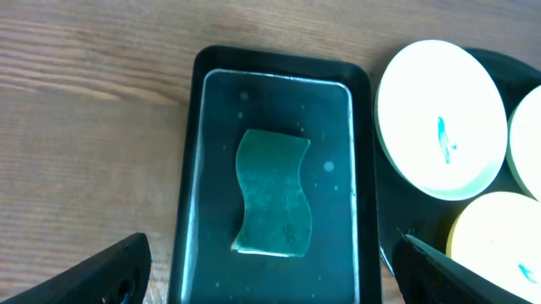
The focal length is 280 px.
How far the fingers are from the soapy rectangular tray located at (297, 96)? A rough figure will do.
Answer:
About 24 centimeters.
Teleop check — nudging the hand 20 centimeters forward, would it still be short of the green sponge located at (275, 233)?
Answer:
No.
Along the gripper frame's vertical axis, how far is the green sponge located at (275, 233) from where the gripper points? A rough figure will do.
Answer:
Down: 11 centimeters.
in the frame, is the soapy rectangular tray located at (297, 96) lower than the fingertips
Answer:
No.
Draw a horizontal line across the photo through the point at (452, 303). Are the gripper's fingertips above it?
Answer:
Yes.
